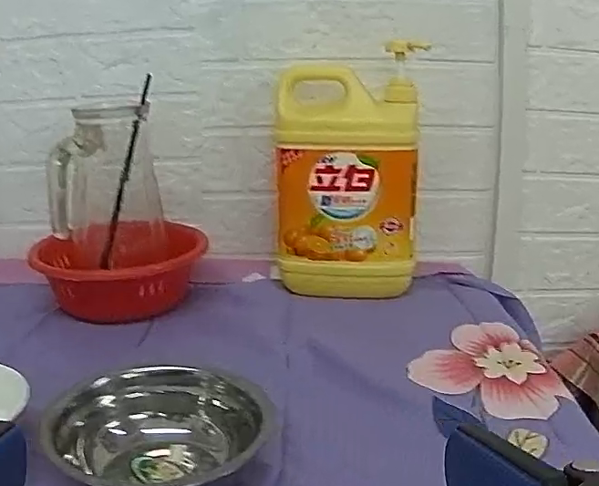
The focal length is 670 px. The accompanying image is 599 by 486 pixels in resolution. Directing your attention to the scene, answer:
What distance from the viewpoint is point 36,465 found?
41.6cm

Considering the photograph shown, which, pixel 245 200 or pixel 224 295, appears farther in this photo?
pixel 245 200

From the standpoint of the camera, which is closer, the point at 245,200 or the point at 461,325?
the point at 461,325

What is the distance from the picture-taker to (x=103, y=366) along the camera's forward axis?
55.9 cm

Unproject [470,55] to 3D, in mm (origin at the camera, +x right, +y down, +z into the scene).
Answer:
(199, -215, 746)

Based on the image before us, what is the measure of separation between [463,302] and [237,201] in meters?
0.284

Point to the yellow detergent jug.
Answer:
(347, 195)

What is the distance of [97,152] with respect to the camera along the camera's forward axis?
627mm

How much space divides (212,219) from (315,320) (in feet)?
0.716

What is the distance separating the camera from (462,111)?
0.766m

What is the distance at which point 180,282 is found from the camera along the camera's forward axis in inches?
26.19

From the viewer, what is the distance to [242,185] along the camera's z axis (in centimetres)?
78.6

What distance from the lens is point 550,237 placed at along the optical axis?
81.0cm

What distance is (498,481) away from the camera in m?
0.107

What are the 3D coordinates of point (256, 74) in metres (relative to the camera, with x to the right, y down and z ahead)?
(-0.046, -0.190, 0.749)

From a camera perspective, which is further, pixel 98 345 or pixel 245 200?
pixel 245 200

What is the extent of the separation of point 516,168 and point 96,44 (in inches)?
20.11

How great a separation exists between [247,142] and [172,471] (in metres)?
0.443
